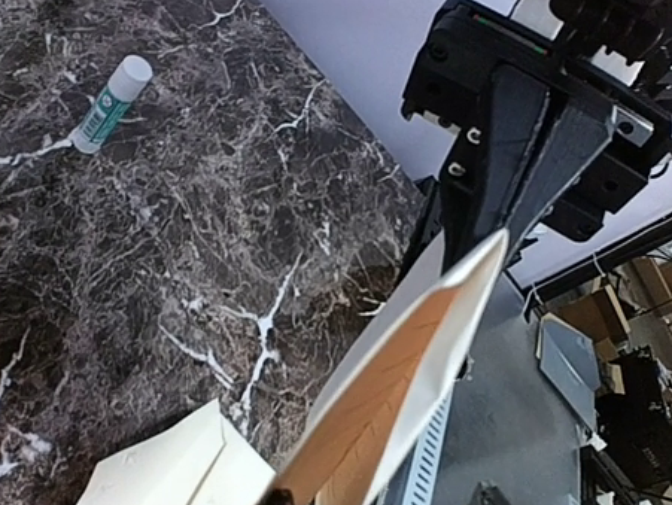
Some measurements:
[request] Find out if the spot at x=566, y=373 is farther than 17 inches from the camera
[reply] yes
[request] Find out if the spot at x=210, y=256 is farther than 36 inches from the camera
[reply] no
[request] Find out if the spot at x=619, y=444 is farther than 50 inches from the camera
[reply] yes
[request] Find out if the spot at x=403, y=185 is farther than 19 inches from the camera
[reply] yes
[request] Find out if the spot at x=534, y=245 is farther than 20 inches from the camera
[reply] yes
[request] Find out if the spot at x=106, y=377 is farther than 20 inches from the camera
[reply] no
